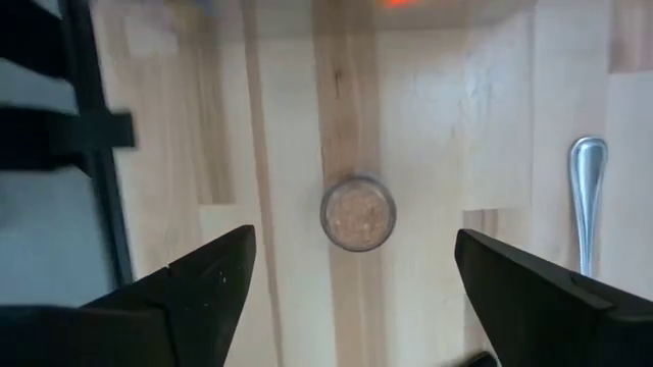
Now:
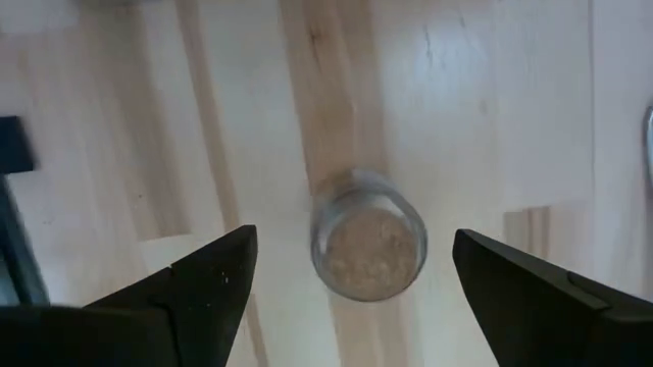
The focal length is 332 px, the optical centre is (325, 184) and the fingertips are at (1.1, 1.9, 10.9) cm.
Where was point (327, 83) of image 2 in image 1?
[342, 106]
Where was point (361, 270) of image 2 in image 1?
[351, 227]
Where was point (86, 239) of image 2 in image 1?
[162, 202]
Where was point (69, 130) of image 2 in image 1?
[162, 125]
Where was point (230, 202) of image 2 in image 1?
[264, 183]
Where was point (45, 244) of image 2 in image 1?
[134, 204]
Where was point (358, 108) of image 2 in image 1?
[363, 125]
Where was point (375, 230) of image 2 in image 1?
[362, 202]
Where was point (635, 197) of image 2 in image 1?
[561, 207]
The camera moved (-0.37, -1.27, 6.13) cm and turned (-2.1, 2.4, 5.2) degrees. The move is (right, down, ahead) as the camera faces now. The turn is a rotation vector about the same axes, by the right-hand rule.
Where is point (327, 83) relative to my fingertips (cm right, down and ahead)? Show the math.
In image 1: (342, 106)
Lens distortion: small
Corrected for the turn = (342, 106) rotated by (2.1, -2.4, -5.2) degrees = (320, 93)
Shift in y = 93 - 83 = 10 px
Pixels from centre = 93 - 184 = -91 px
Depth = (focal length * move down - pixels from centre * move ahead) / shift = (332 * (-1.27) - (-91) * 6.13) / 10 = (-421.64 - (-557.83)) / 10 = 136.19 / 10 = 13.6 cm
Right of the camera = (x - centre x) * depth / focal length = (327 - 325) * 13.6 / 332 = 0.1 cm
Down from the camera = (y - centre y) * depth / focal length = (83 - 184) * 13.6 / 332 = -4.1 cm
Offset = (right, down, depth) - fingertips = (0.1, -4.1, 13.6) - (1.1, 1.9, 10.9) = (-1.0, -6.0, 2.7) cm
Between the fingers? no
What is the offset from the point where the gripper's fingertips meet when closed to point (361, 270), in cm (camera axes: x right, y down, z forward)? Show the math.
In image 1: (351, 227)
Lens distortion: small
Corrected for the turn = (351, 227) rotated by (2.1, -2.4, -5.2) degrees = (340, 213)
Shift in y = 213 - 270 = -57 px
Pixels from centre = 213 - 184 = 29 px
Depth = (focal length * move down - pixels from centre * move ahead) / shift = (332 * (-1.27) - 29 * 6.13) / (-57) = (-421.64 - 177.77) / (-57) = -599.41 / (-57) = 10.5 cm
Right of the camera = (x - centre x) * depth / focal length = (361 - 325) * 10.5 / 332 = 1.1 cm
Down from the camera = (y - centre y) * depth / focal length = (270 - 184) * 10.5 / 332 = 2.7 cm
Offset = (right, down, depth) - fingertips = (1.1, 2.7, 10.5) - (1.1, 1.9, 10.9) = (0.0, 0.8, -0.4) cm
Between the fingers? yes
